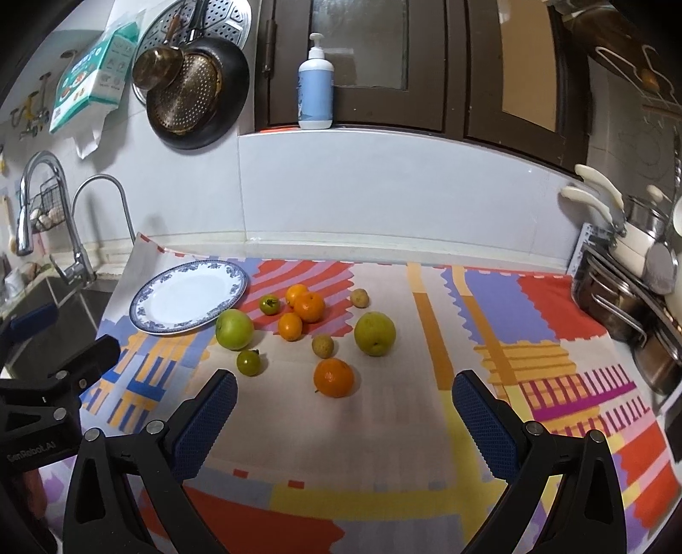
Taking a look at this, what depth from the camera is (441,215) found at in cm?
44.4

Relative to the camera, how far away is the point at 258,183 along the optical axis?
1.408 ft

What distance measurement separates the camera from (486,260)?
468mm

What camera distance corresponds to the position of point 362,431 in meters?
0.225

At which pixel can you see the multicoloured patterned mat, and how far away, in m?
(426, 425), 0.228 m

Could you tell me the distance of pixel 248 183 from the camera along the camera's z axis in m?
0.429

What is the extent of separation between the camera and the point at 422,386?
0.270 meters

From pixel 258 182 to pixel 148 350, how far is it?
336 millimetres

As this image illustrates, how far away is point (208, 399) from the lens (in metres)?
0.080

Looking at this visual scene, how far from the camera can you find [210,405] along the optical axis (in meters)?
0.080

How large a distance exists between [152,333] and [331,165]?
0.386 metres

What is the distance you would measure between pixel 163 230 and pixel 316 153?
1.267 ft

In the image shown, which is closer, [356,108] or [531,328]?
[531,328]

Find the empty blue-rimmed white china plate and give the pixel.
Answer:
(147, 317)

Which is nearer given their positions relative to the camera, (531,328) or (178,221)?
(531,328)

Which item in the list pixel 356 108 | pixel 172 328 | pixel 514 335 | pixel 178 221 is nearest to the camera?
pixel 172 328

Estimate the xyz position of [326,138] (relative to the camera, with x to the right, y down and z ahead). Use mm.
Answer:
(-30, -256, 381)

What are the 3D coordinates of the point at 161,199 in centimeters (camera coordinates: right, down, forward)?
(-39.7, -20.4, 44.1)

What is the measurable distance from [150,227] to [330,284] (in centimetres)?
45.7
